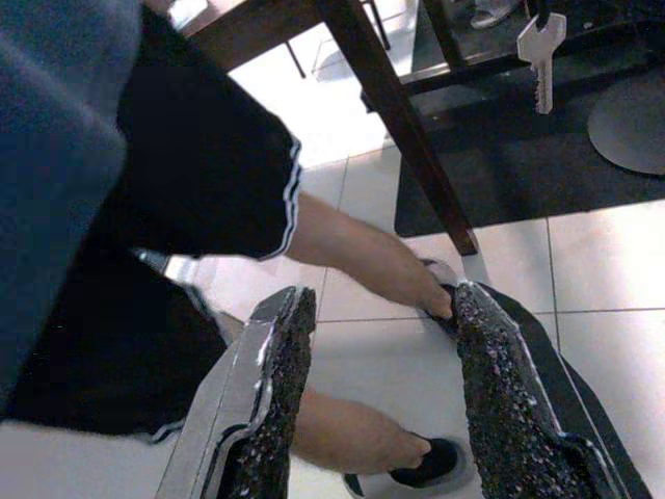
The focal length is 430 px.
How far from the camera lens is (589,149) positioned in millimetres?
850

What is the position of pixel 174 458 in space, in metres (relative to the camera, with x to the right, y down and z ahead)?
(-0.025, 0.034, 0.067)

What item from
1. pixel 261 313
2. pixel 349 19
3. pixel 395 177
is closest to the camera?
pixel 261 313

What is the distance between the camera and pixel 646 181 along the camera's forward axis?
0.77 metres

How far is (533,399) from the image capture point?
0.227ft

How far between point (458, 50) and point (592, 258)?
2.063ft

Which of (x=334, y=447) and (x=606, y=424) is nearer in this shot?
(x=606, y=424)

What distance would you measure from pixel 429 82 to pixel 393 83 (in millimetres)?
623

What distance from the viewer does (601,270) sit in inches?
28.76

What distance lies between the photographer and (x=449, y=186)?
29.45 inches

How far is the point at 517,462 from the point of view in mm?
69

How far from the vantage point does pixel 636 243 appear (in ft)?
2.38

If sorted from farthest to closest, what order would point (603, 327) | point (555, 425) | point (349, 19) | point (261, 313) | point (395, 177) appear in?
point (395, 177)
point (603, 327)
point (349, 19)
point (261, 313)
point (555, 425)

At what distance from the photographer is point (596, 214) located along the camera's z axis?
2.555 ft

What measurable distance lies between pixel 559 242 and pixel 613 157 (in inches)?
8.19

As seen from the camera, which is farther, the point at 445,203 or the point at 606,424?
the point at 445,203

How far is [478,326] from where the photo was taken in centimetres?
9.3

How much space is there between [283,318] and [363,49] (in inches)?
19.51

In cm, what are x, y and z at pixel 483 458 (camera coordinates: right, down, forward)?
(3.1, 4.3, 8.5)

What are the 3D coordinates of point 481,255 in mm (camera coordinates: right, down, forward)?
(300, 20, 848)

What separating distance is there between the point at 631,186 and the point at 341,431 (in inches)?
26.98

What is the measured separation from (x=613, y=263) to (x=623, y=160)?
22.0 centimetres

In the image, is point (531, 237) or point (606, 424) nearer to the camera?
point (606, 424)
